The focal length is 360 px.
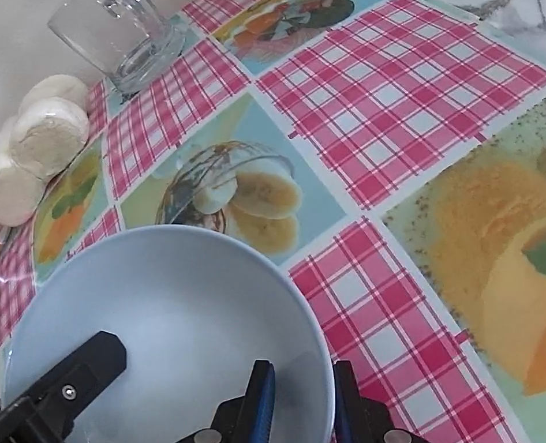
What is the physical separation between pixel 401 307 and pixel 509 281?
0.138ft

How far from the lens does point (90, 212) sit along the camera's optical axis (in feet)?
0.814

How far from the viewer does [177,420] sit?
121 millimetres

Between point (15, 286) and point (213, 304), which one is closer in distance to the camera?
point (213, 304)

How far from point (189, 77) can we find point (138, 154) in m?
0.075

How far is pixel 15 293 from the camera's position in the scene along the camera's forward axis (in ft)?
0.917

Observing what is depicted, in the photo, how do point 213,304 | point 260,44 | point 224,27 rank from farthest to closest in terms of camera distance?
point 224,27 → point 260,44 → point 213,304

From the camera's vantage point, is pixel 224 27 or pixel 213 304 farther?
pixel 224 27

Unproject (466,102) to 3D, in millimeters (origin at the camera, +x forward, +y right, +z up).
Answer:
(143, 88, 59)

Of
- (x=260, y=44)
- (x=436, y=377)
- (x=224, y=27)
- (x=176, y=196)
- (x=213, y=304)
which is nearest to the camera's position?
(x=436, y=377)

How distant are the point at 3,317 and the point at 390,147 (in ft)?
1.238

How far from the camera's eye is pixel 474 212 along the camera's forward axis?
121 millimetres

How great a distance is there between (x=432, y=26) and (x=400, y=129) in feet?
0.286

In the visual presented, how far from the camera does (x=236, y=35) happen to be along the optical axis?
0.261 metres

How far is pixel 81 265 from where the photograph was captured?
0.431 ft

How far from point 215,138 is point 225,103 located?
0.095 ft

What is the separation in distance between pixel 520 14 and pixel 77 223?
345 millimetres

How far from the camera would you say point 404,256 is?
5.01 inches

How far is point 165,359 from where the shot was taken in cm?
13.0

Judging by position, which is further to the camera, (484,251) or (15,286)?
(15,286)

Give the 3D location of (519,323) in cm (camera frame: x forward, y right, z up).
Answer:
(9.7, 8.5, -3.2)

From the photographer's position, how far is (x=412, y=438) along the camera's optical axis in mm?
65

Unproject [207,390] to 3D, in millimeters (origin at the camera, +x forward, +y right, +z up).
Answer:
(121, -26, -62)
